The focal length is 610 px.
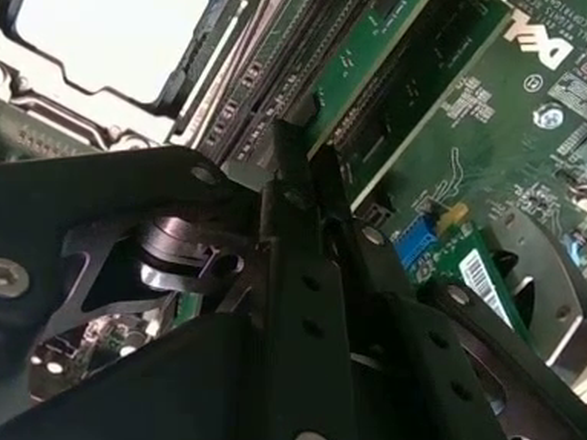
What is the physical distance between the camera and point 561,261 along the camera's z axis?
0.480 feet

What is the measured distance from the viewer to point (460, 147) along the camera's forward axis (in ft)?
0.606

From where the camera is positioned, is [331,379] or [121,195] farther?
[121,195]

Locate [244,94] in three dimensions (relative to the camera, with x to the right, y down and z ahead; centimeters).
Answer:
(-1.4, -3.6, 17.3)

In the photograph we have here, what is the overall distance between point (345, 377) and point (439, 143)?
118 millimetres

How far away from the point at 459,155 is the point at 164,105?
0.292 feet

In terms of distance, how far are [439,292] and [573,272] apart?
43 millimetres

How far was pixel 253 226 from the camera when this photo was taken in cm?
12.2

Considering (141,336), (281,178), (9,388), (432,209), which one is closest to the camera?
(9,388)

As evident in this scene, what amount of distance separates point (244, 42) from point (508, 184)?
0.302ft

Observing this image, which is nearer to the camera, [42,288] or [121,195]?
[42,288]

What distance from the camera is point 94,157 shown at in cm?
10.4

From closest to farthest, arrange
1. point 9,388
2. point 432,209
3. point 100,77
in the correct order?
point 9,388
point 100,77
point 432,209

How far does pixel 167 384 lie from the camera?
75 mm

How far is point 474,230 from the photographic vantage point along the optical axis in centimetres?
17.6

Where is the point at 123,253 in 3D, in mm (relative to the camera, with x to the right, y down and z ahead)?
(-31, 6, 109)

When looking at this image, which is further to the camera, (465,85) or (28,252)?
(465,85)

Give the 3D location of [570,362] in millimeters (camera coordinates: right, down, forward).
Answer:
(60, 31, 137)

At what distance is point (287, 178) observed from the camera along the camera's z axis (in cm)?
13.5

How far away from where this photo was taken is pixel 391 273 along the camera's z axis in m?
0.122

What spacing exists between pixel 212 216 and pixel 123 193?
0.021 m

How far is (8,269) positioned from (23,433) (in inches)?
0.87

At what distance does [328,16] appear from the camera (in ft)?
0.527
